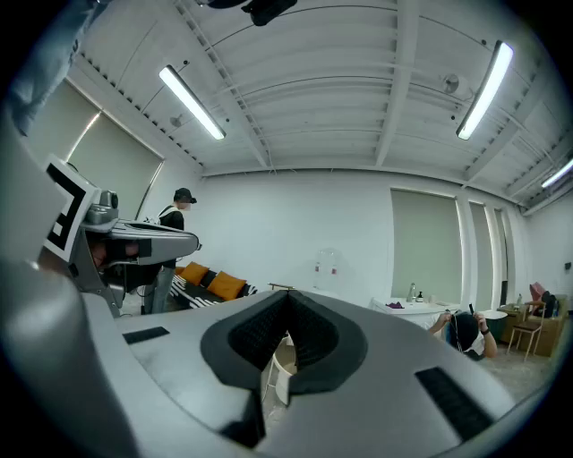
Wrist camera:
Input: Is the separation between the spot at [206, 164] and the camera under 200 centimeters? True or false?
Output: False.
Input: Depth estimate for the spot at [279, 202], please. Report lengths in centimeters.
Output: 235.7 centimeters.
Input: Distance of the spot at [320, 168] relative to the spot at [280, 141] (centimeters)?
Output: 86.0 centimeters.
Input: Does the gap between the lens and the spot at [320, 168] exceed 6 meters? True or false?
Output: False.
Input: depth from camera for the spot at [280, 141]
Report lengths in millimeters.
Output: 2057 millimeters.
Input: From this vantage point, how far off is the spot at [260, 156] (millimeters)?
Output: 2243 millimeters.
